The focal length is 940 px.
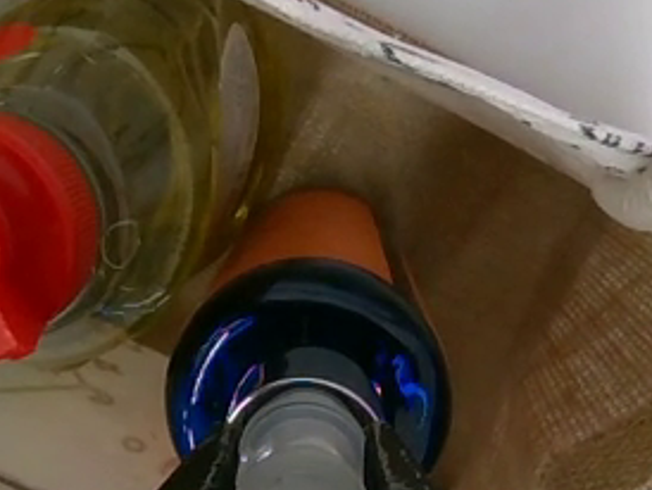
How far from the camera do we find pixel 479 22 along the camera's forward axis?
0.29 meters

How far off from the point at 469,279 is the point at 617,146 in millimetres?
164

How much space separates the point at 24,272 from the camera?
10.7 centimetres

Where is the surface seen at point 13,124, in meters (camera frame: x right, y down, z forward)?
(-0.038, -0.014, 0.113)

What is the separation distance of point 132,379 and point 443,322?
0.357ft

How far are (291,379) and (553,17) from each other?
0.611ft

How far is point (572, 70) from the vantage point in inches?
11.68

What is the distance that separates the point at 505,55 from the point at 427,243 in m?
0.06

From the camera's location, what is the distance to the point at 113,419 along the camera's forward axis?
0.22 meters

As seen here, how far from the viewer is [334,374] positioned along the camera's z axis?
0.514 ft

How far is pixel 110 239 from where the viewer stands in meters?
0.13

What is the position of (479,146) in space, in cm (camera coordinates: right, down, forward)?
(4.8, -3.1, 29.8)

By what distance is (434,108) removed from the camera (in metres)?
0.30

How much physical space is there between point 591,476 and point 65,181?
0.11 m

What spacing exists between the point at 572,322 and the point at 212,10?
0.418ft

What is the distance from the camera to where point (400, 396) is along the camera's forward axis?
17.5 centimetres

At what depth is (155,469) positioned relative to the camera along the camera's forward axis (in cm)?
21.3

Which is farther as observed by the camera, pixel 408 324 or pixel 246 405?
pixel 408 324

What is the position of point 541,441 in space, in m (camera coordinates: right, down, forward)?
(0.046, 0.042, 0.198)
